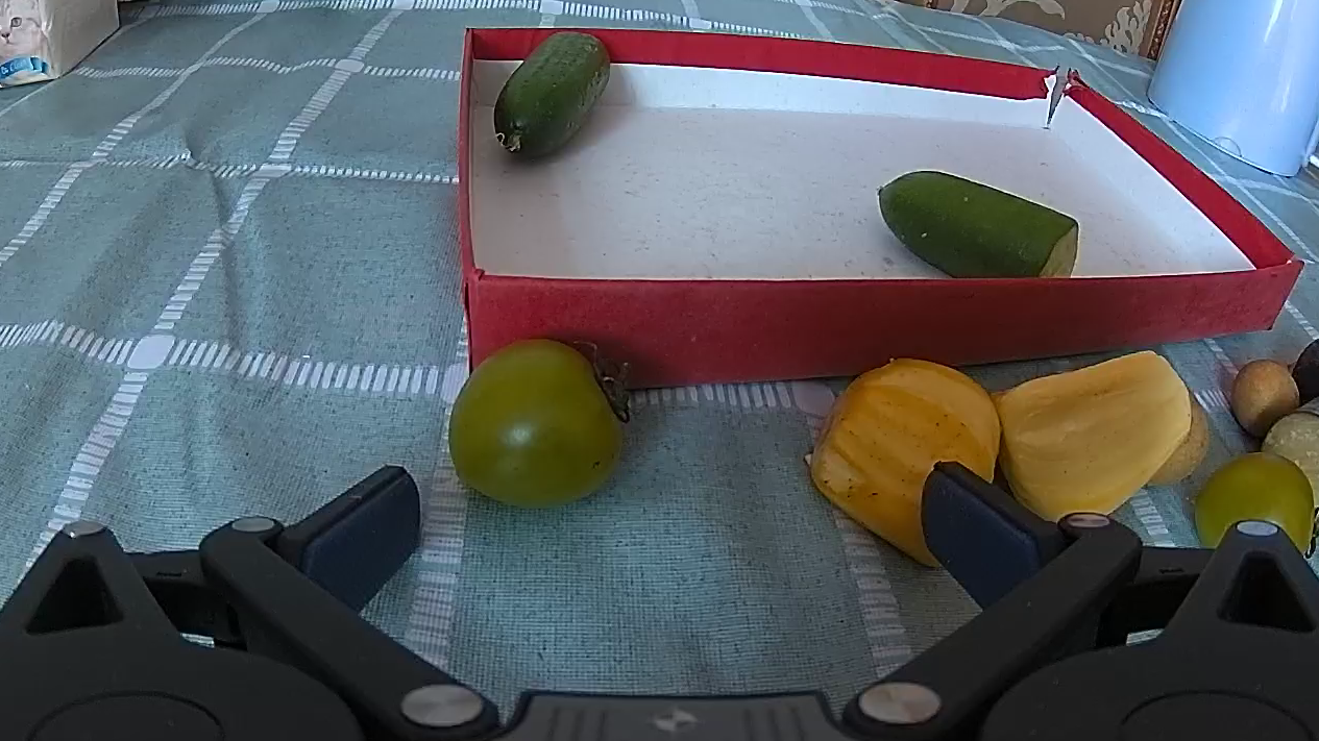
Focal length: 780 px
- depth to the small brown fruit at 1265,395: 8.0 in
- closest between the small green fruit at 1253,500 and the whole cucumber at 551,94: the small green fruit
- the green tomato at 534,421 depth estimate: 5.7 in
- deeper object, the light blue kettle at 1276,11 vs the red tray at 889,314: the light blue kettle
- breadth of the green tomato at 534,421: 1.4 in
